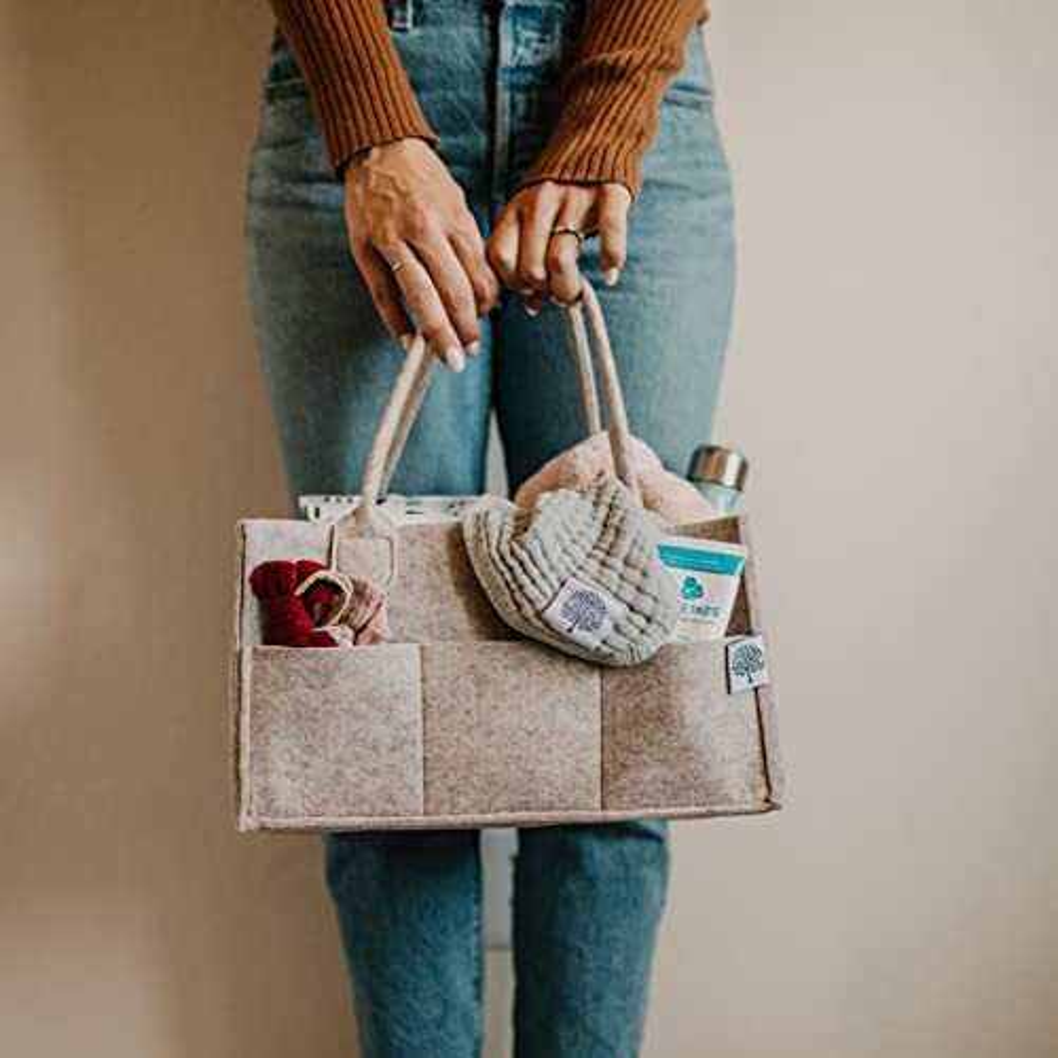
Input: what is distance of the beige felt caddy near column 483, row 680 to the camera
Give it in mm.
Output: 1282 millimeters
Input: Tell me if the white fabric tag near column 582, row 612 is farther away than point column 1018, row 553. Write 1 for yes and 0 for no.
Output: 0
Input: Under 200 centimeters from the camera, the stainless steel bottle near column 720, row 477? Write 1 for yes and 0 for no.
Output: 1
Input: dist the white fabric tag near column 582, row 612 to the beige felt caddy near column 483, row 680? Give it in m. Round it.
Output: 0.08 meters
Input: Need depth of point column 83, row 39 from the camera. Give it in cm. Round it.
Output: 169 centimeters
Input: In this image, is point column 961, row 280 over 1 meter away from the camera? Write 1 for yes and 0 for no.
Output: 1
